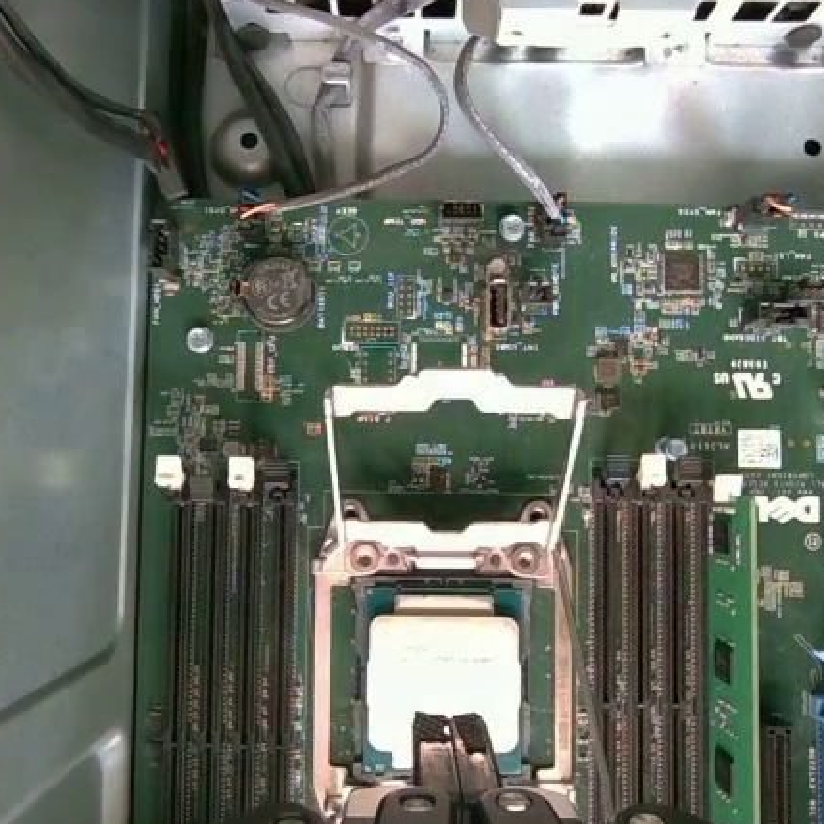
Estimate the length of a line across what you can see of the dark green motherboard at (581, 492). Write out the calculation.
True size ≈ 17.9 cm
Edge pixels: (577, 803), (586, 204)
Apparent size = √((586 - 577)² + (803 - 204)²) = 599 px
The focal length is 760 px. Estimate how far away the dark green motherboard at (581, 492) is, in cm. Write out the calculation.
Distance = focal length × true size / apparent size = 760 × 17.9 / 599 = 22.7 cm
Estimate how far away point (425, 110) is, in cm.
25.1
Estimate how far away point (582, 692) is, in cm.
22.3
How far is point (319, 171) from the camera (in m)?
0.25
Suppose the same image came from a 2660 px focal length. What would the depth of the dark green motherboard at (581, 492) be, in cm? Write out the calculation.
Distance = focal length × true size / apparent size = 2660 × 17.9 / 599 = 79.5 cm
